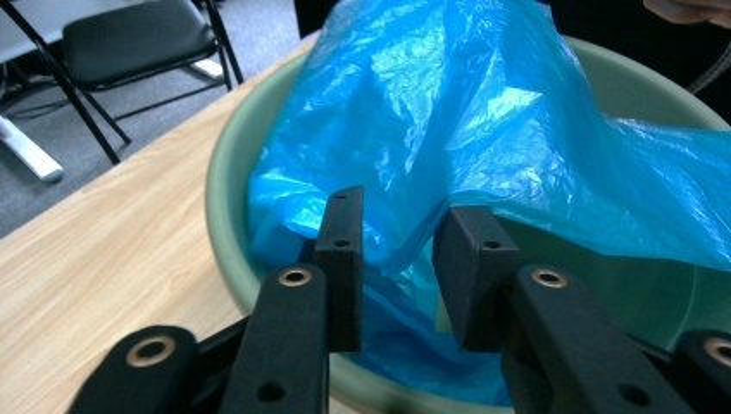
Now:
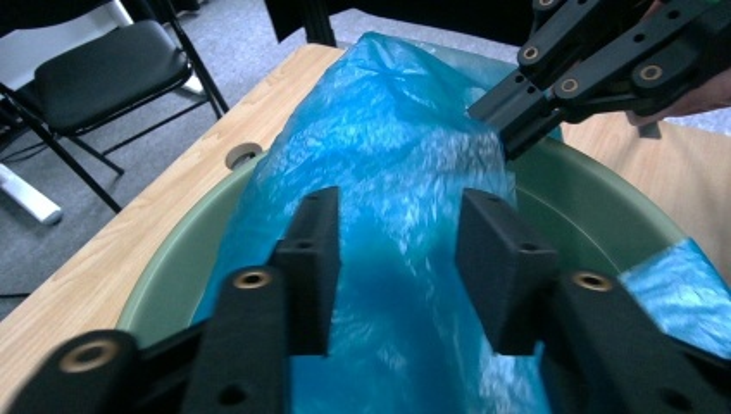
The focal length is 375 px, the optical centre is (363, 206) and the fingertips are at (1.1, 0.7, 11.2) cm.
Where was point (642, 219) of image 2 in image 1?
[665, 95]
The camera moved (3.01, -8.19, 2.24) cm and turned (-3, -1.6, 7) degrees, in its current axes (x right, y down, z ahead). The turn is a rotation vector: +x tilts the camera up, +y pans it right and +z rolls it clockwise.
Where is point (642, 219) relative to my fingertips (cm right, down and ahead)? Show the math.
In image 1: (665, 95)
Lens distortion: small
With the camera's turn undone = (665, 95) rotated by (3, 1.6, -7) degrees = (671, 32)
Parallax in y = 32 - 219 = -187 px
Pixels from centre = 32 - 206 = -174 px
Depth = (focal length * move down - pixels from centre * move ahead) / parallax = (375 * (-8.19) - (-174) * 2.24) / (-187) = (-3071.25 - (-389.76)) / (-187) = -2681.49 / (-187) = 14.3 cm
Right of the camera ~ 10.8 cm
Down from the camera ~ 0.5 cm
Offset = (right, down, depth) - fingertips = (10.8, 0.5, 14.3) - (1.1, 0.7, 11.2) = (9.7, -0.2, 3.1) cm
If I closed now, would that point be between the fingertips? no
